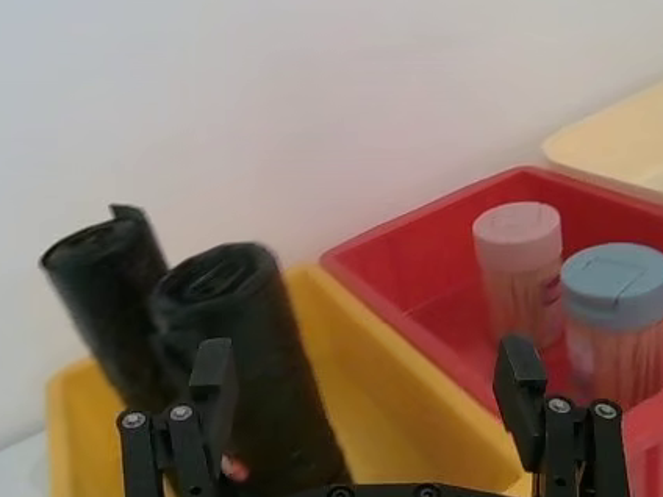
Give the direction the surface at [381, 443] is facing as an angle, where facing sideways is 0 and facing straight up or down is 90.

89°

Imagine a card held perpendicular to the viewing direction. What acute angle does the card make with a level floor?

65°

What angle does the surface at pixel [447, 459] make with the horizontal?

89°

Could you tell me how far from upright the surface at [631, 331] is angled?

2°

